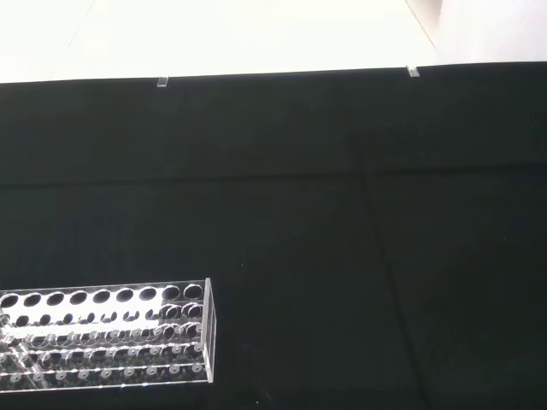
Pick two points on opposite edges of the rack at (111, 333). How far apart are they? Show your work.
Real span ~ 10.7 cm
Opposite edges: (104, 285), (109, 386)
Apparent span = sqrt((109 - 104)**2 + (386 - 285)**2) = 101 px
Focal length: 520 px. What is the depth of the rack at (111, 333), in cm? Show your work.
Distance = focal length * real span / apparent span = 520 * 10.7 / 101 = 55.1 cm
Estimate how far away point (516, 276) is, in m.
0.651
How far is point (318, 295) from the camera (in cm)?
63.5
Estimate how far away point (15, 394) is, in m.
0.548
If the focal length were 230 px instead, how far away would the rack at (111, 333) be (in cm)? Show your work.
Distance = focal length * real span / apparent span = 230 * 10.7 / 101 = 24.4 cm
